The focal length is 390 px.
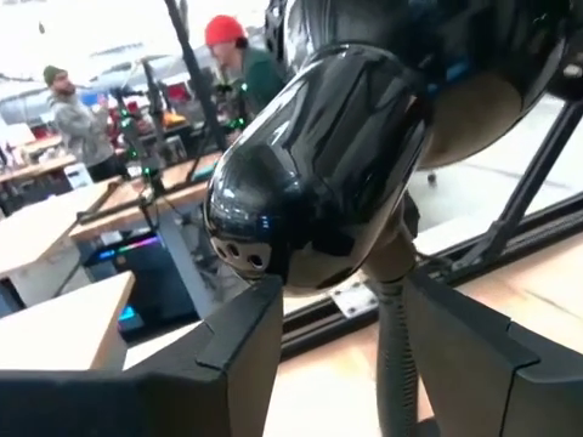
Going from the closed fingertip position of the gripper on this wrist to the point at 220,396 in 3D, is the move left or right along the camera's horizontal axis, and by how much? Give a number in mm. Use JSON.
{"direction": "left", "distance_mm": 26}

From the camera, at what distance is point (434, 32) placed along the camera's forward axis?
0.128 metres

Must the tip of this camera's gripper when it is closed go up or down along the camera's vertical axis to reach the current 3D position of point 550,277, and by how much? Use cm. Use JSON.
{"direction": "down", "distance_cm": 5.6}

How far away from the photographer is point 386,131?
0.113 metres

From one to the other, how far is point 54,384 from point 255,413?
0.046 meters

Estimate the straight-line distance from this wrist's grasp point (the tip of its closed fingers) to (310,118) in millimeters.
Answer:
51

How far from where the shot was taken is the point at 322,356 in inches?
19.08

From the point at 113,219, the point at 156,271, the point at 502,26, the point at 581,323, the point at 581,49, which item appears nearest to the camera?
the point at 502,26

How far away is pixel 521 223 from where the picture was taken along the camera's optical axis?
0.576m

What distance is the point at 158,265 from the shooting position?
2.034 m

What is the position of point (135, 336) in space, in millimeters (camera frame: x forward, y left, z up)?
(2194, 853, -650)

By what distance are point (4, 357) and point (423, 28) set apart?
97.1 cm

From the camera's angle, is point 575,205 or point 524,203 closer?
point 524,203

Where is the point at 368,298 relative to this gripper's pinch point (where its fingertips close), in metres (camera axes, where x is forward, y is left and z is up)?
(0.414, -0.088, -0.087)

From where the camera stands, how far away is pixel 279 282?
98mm

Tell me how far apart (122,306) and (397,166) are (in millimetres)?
907

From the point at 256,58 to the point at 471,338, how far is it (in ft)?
6.985

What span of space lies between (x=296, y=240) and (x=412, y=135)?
4.9 cm

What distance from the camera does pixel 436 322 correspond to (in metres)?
0.082

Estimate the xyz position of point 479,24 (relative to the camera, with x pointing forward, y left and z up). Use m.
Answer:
(0.129, -0.063, 0.065)

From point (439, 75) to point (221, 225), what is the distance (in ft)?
0.286

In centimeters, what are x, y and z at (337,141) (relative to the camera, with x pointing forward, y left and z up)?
(11.1, -1.3, 2.2)

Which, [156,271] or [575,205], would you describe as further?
[156,271]

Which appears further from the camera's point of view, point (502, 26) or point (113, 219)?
point (113, 219)

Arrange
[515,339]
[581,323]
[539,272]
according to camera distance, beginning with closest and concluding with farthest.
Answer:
[515,339] → [581,323] → [539,272]

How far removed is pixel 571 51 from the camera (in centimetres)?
16.9

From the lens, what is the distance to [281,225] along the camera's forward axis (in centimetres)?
10.5
